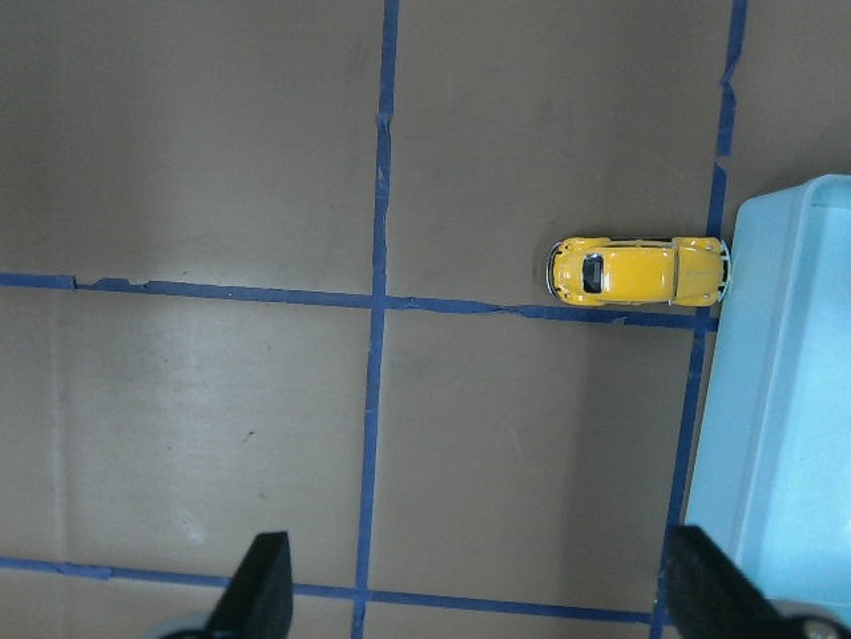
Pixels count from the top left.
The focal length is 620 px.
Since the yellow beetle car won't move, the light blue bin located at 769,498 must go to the left in the image to meet it.
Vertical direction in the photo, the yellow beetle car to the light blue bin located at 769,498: down.
